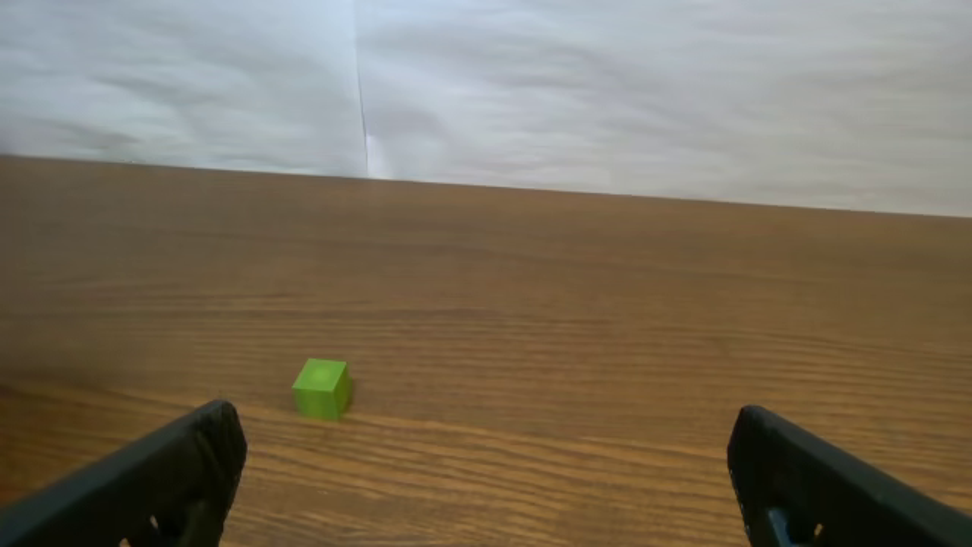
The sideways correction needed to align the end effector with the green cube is 4.1 inches to the left.
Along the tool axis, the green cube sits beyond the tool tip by 6.5 inches.
